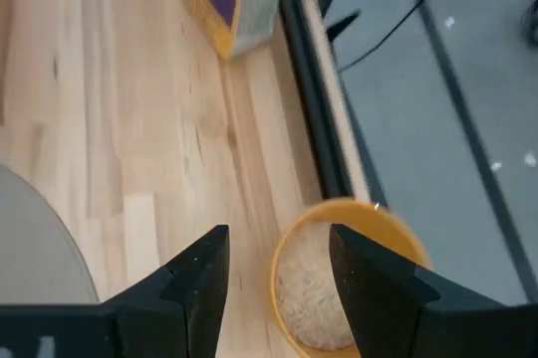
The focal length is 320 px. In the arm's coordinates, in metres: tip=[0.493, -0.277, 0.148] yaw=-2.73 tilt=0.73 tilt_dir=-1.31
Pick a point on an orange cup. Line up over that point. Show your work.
Orange cup: pixel (365, 218)
Where the gripper would land: (242, 271)
Gap right in the picture ≈ 0.053 m
Gap up in the picture ≈ 0.018 m
Picture right, in the arm's axes = (cos(yaw), sin(yaw)) = (cos(-2.73), sin(-2.73)) = (-0.916, -0.400)
Picture up, in the arm's axes = (-sin(yaw), cos(yaw)) = (0.400, -0.916)
Move = gap right · picture right + gap up · picture up = 0.053 · (-0.916, -0.400) + 0.018 · (0.400, -0.916) = (-0.041, -0.038) m
Target = tip + move = (0.493, -0.277) + (-0.041, -0.038) = (0.452, -0.315) m
Distance to move = √((-0.041)² + (-0.038)²) = 0.056 m
Lined up before the move (within 0.02 m)? 0.056 ≥ 0.02, so no
